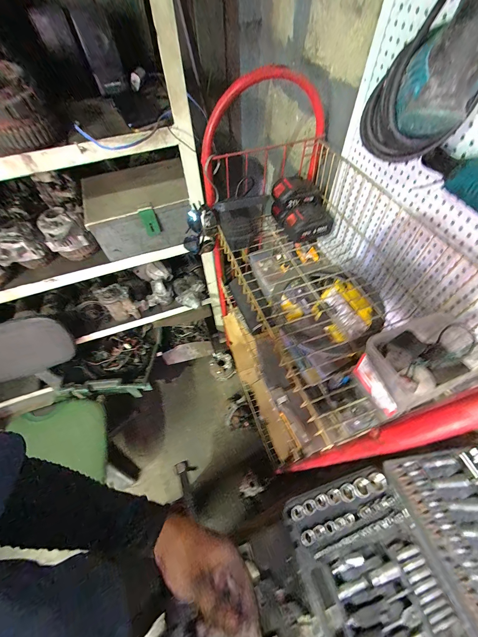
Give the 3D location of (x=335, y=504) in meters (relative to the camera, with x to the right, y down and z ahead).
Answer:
(0.239, 0.461, 0.622)

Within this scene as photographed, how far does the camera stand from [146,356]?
4.248ft

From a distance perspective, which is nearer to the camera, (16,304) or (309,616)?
(309,616)

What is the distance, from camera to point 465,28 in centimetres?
20.5

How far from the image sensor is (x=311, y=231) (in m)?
0.651

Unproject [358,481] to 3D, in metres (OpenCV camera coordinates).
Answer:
(0.307, 0.420, 0.647)

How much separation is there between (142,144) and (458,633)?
1227 mm

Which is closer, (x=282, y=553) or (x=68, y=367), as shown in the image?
(x=282, y=553)

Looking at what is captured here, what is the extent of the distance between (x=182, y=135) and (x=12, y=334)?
2.908 feet

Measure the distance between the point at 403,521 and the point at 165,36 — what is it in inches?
45.07

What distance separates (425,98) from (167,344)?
1.240 metres

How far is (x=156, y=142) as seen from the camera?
0.581 metres

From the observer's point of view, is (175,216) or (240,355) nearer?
(175,216)

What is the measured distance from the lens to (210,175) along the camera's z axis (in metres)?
0.602

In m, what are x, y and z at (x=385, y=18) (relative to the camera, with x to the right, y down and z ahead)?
(0.226, -0.465, 0.388)

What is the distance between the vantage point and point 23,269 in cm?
77.1

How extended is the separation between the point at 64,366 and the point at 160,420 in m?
0.533

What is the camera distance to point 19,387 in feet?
4.083

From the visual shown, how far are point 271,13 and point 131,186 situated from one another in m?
0.602

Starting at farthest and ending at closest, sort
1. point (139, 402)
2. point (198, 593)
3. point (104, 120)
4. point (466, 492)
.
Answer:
point (139, 402)
point (104, 120)
point (466, 492)
point (198, 593)

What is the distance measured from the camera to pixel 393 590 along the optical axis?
0.545 metres

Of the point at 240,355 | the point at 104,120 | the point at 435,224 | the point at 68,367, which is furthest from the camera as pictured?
the point at 68,367

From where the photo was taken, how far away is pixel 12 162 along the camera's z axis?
0.523 meters
